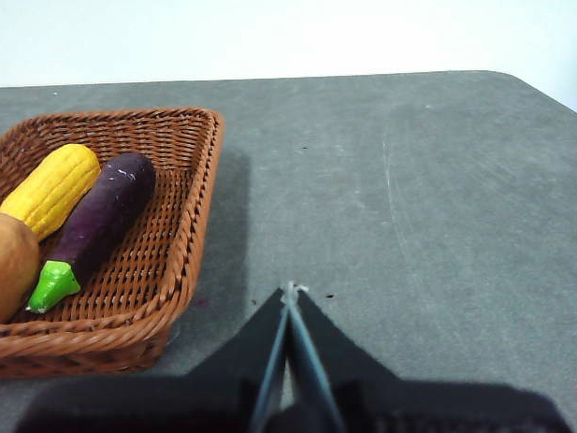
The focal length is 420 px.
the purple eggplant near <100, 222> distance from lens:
0.299 m
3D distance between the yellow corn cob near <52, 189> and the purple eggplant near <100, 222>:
0.060 m
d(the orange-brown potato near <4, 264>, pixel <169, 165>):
0.203 m
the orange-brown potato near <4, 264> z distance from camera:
0.238 m
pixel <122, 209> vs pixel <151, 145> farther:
pixel <151, 145>
